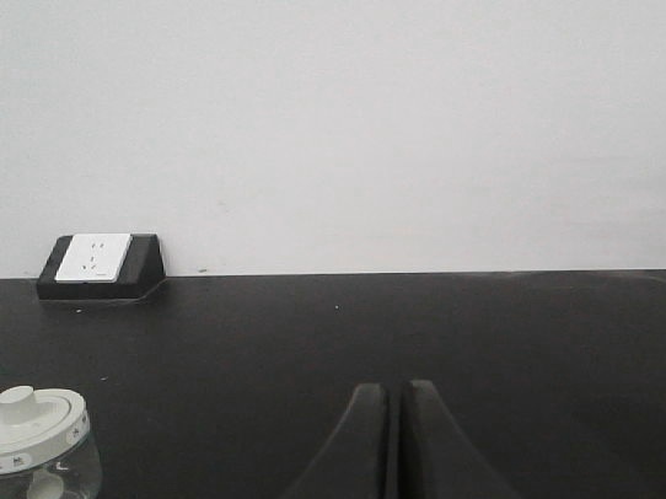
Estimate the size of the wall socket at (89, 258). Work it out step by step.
Physical span ~ 8.9 cm
Opposite edges: (63, 258), (124, 258)
Apparent span = 124 - 63 = 61 px
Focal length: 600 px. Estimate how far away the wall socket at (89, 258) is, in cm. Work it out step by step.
Distance = focal length * physical span / apparent span = 600 * 8.9 / 61 = 87.5 cm
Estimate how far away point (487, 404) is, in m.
0.58
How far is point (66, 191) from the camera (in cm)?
89.3
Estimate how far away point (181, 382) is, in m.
0.63
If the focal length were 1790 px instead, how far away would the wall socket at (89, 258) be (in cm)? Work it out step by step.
Distance = focal length * physical span / apparent span = 1790 * 8.9 / 61 = 261.2 cm
